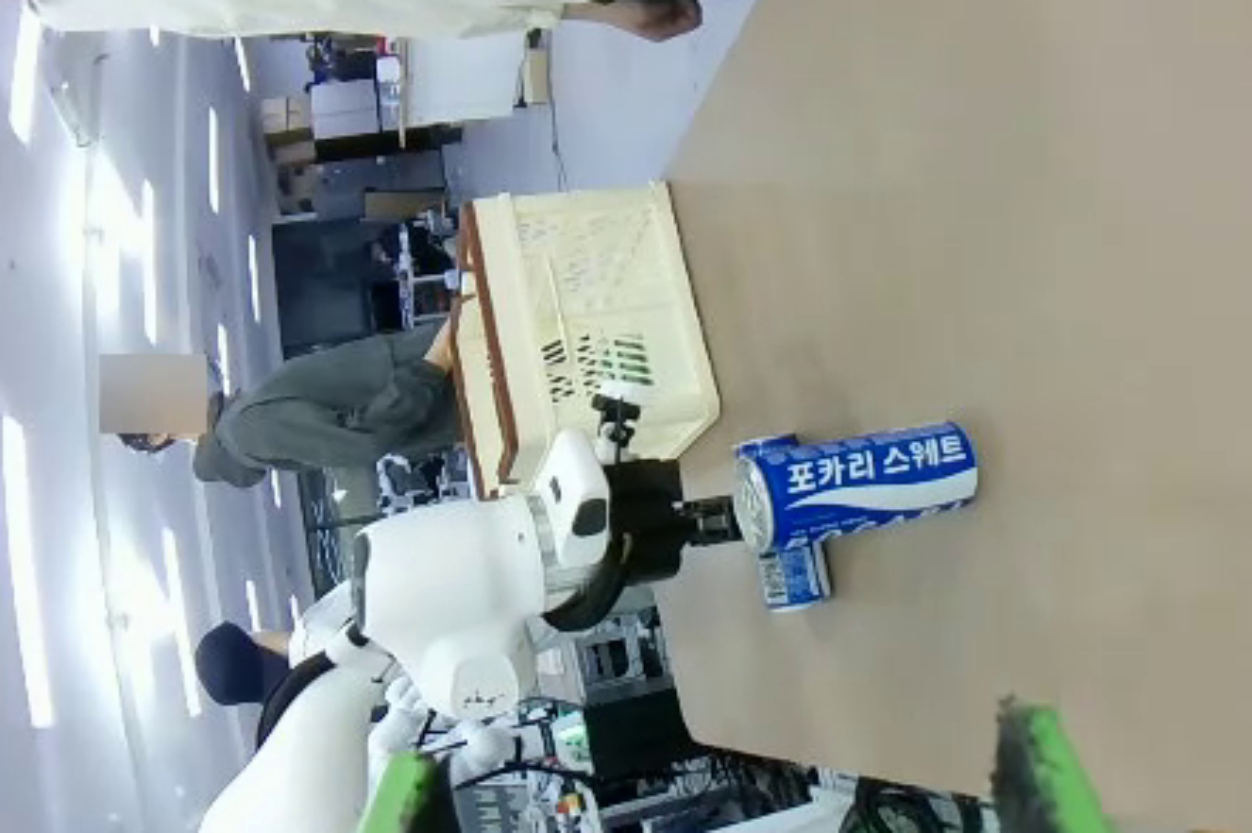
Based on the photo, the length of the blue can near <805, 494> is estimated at 14 cm.
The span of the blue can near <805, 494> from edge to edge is 5 cm.
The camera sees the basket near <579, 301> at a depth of 93 cm.
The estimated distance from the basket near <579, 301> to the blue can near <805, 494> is 46 cm.
